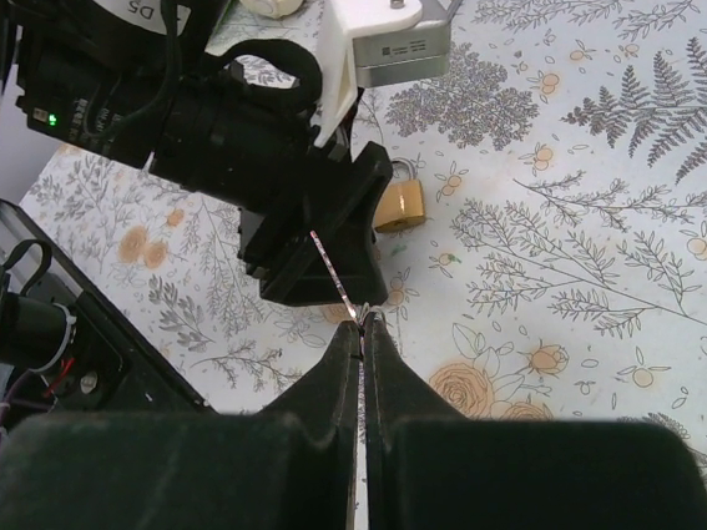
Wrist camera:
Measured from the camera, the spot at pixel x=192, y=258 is 17.2 inches away.
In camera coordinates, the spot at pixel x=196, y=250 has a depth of 17.3 inches.
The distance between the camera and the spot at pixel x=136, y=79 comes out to 7.7 inches.
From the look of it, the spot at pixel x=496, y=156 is 13.0 inches from the camera.
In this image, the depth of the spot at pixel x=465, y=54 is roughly 14.8 inches.
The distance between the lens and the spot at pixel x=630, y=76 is 12.0 inches.
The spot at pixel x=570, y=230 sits 11.4 inches from the camera.
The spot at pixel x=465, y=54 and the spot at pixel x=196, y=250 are 11.0 inches apart.
